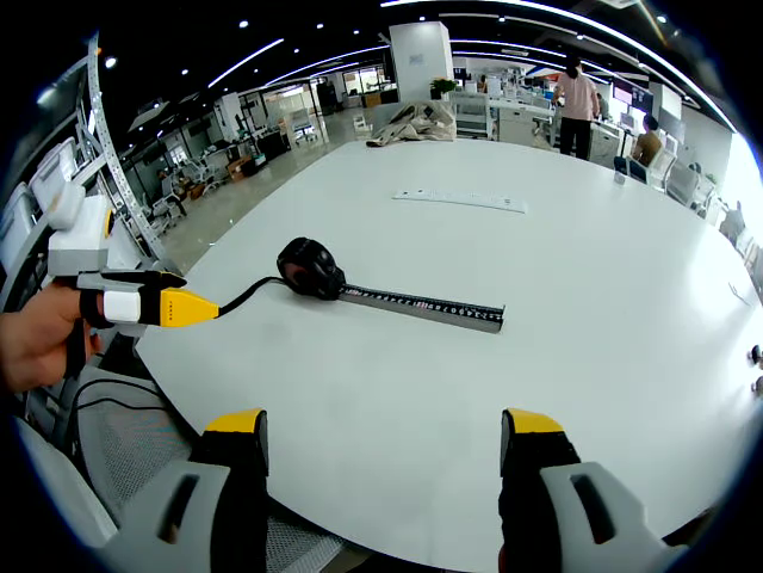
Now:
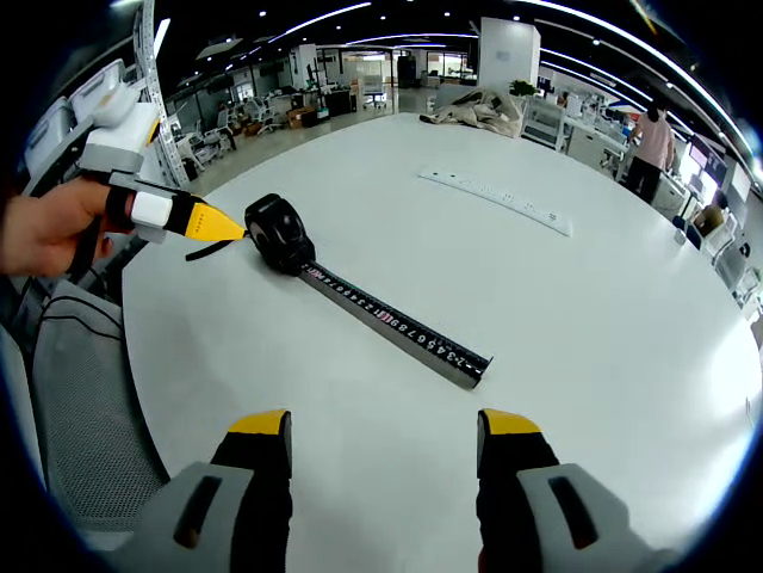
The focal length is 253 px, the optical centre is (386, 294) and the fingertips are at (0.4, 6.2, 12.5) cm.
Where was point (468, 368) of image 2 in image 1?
[492, 318]
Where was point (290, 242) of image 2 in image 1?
[328, 273]
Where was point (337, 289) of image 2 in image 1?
[377, 298]
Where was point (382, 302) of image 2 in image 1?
[415, 296]
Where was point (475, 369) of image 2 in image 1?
[496, 317]
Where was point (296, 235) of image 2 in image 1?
[331, 266]
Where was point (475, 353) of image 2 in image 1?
[492, 308]
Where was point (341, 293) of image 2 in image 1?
[382, 300]
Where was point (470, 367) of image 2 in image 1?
[492, 316]
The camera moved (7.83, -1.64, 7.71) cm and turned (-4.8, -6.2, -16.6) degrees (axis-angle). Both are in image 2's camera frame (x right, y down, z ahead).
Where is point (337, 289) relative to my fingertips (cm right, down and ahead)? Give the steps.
Match in image 1: (377, 298)
Lens distortion: small
Corrected for the turn = (377, 298) rotated by (4.8, 6.2, 16.6) degrees = (406, 278)
Shift in x = 406 - 337 = 69 px
Pixels from centre = 406 - 386 = 20 px
Depth = (focal length * move right - pixels from centre * move ahead) / shift = (253 * 7.83 - 20 * 7.71) / 69 = (1980.99 - 154.2) / 69 = 1826.79 / 69 = 26.5 cm
Right of the camera = (x - centre x) * depth / focal length = (337 - 386) * 26.5 / 253 = -5.1 cm
Down from the camera = (y - centre y) * depth / focal length = (289 - 294) * 26.5 / 253 = -0.5 cm
Offset = (right, down, depth) - fingertips = (-5.1, -0.5, 26.5) - (0.4, 6.2, 12.5) = (-5.5, -6.7, 14.0) cm
Would closing now pinch that exact spot? no
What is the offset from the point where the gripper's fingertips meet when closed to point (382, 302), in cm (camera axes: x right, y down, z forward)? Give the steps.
Match in image 1: (415, 296)
Lens distortion: small
Corrected for the turn = (415, 296) rotated by (4.8, 6.2, 16.6) degrees = (444, 287)
Shift in x = 444 - 382 = 62 px
Pixels from centre = 444 - 386 = 58 px
Depth = (focal length * move right - pixels from centre * move ahead) / shift = (253 * 7.83 - 58 * 7.71) / 62 = (1980.99 - 447.18) / 62 = 1533.81 / 62 = 24.7 cm
Right of the camera = (x - centre x) * depth / focal length = (382 - 386) * 24.7 / 253 = -0.4 cm
Down from the camera = (y - centre y) * depth / focal length = (302 - 294) * 24.7 / 253 = 0.8 cm
Offset = (right, down, depth) - fingertips = (-0.4, 0.8, 24.7) - (0.4, 6.2, 12.5) = (-0.8, -5.4, 12.2) cm
Would closing now pinch that exact spot? no
